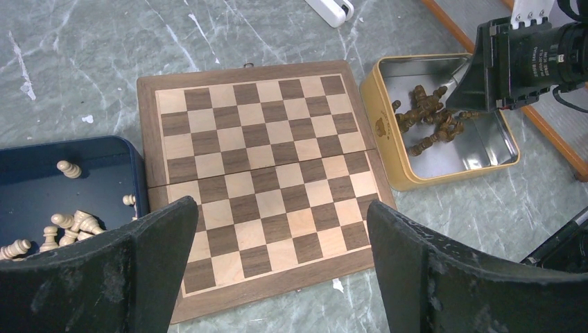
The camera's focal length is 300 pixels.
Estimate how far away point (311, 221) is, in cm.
35.7
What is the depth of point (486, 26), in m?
0.327
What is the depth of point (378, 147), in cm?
43.4
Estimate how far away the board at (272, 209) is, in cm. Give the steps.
Actual size ≈ 28.3 cm
Opposite edges: (246, 69), (288, 290)
Apparent size = √((288 - 246)² + (290 - 69)²) = 225 px
Distance from the camera = focal length · actual size / apparent size = 300 · 28.3 / 225 = 37.7 cm
